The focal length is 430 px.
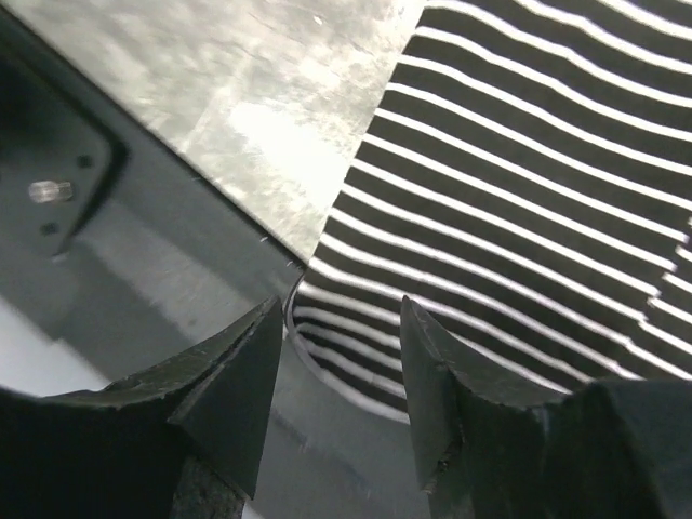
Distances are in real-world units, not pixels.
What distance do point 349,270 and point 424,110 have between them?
0.233ft

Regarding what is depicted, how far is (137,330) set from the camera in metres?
0.208

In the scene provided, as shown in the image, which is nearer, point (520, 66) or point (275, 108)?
point (520, 66)

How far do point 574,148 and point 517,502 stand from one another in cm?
13.7

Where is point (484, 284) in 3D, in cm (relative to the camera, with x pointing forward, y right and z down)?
(17.0, 5.2, 1.1)

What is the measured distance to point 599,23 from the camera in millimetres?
144

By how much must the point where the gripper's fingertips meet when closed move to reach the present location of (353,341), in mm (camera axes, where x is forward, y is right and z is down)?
(38, 5, 18)

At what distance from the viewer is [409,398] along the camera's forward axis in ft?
0.409

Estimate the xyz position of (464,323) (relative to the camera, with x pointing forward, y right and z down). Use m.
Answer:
(0.175, 0.045, 0.027)

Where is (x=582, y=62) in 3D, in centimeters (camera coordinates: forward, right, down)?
(14.7, 7.9, -6.8)

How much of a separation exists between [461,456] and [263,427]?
7.4 cm

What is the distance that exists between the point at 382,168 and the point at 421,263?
0.137 ft

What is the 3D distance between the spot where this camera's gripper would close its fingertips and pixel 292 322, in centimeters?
4.9

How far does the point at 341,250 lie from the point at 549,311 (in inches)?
3.44

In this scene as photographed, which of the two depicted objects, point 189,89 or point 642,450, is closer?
point 642,450

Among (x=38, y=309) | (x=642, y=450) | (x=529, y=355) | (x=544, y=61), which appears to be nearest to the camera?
(x=642, y=450)

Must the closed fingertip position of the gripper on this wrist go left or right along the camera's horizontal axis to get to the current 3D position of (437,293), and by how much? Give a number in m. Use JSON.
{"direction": "right", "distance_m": 0.039}

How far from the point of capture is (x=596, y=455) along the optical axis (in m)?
0.034

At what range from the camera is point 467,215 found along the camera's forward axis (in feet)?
0.546

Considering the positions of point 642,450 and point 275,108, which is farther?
point 275,108

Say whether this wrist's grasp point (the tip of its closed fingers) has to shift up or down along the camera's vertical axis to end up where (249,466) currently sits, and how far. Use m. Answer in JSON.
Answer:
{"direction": "down", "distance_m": 0.034}

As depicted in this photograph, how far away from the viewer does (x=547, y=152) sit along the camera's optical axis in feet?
0.510

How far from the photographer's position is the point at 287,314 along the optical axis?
19.1cm

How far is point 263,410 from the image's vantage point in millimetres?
121

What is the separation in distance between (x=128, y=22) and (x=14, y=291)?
0.150 metres

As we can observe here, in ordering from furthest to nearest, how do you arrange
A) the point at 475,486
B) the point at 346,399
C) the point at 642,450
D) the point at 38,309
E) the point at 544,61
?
the point at 38,309, the point at 346,399, the point at 544,61, the point at 475,486, the point at 642,450

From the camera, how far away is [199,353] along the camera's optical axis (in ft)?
0.310
